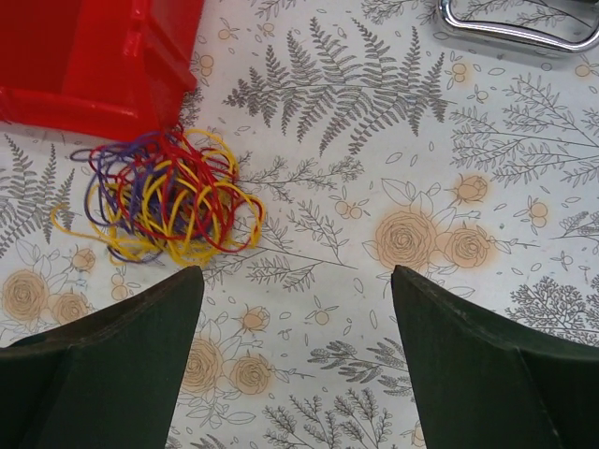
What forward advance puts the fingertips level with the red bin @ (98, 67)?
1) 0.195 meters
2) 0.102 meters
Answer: 1)
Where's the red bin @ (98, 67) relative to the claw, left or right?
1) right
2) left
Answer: 2)
